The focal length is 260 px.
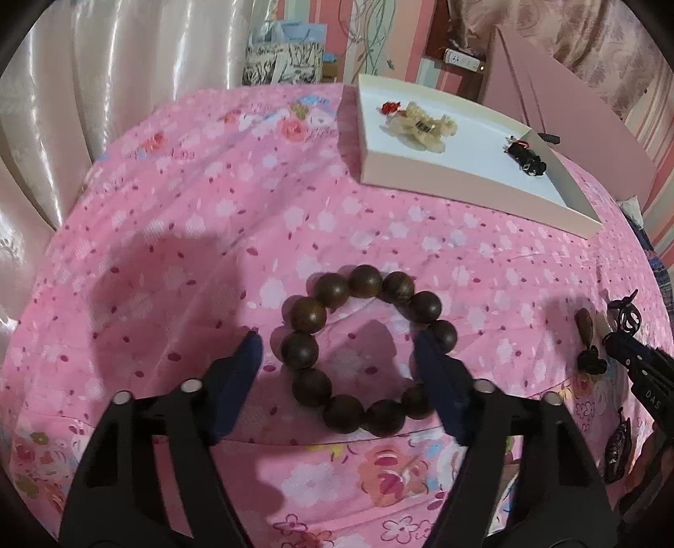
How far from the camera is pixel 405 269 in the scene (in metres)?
0.17

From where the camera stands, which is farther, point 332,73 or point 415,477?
point 332,73

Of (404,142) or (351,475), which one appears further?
(404,142)

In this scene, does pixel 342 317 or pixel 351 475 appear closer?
pixel 351 475

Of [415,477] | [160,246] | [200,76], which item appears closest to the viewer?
[415,477]

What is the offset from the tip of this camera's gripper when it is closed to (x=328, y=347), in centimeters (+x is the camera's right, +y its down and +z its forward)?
(-0.4, 0.6, 0.3)

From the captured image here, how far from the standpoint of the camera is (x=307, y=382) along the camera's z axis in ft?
0.36

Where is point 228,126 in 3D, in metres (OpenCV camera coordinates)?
(-0.114, -0.150, 0.228)

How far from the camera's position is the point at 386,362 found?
131mm

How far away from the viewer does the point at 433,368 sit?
9.1cm

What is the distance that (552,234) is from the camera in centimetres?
21.6

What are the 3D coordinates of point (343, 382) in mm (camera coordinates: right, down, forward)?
(4, 57, 124)

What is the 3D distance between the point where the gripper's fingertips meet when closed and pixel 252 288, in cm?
5.2

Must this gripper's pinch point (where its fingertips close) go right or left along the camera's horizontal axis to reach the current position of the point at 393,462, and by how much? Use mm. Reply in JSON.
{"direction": "right", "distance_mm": 28}

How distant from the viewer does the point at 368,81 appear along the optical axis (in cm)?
31.3

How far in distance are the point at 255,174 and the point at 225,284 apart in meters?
0.10

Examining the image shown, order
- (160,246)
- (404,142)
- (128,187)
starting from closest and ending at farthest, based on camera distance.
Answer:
(160,246) → (128,187) → (404,142)

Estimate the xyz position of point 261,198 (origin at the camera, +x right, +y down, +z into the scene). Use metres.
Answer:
(-0.054, -0.051, 0.179)

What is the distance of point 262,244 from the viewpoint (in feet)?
0.47

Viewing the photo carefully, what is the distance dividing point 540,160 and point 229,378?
1.501ft

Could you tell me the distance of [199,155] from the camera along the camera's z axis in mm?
198

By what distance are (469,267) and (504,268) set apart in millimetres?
36

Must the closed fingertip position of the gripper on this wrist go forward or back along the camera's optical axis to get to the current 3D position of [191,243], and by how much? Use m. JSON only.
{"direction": "forward", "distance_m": 0.019}

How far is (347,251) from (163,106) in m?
0.39

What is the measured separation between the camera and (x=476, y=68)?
26.94 inches

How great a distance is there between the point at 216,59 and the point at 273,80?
0.17 meters
